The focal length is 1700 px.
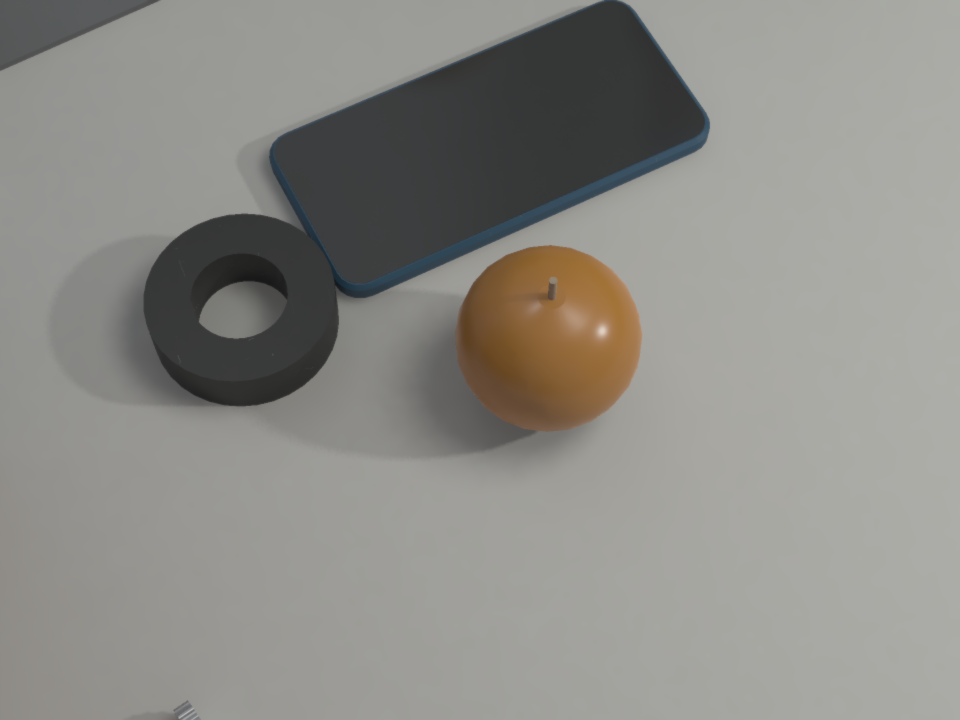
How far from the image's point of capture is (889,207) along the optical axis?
1.965 ft

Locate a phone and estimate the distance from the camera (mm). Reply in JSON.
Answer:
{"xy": [486, 146], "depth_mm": 600}

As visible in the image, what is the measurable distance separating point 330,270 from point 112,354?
0.260 feet

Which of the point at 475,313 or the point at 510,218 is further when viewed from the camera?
the point at 510,218

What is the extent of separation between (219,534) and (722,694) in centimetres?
16.6

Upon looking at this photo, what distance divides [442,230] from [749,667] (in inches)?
7.07

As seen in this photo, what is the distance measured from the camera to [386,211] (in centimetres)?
58.8

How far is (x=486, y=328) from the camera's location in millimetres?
523

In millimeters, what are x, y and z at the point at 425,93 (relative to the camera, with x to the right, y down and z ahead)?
(-20, -96, 610)

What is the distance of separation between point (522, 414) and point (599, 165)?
113mm

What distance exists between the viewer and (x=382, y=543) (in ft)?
1.778

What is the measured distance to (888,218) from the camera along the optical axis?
1.959 ft

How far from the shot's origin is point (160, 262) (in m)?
0.566

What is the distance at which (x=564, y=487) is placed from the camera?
551 millimetres

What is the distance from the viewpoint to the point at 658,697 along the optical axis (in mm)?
520

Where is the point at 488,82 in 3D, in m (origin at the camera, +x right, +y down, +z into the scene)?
(0.003, -0.100, 0.612)

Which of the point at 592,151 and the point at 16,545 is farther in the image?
the point at 592,151
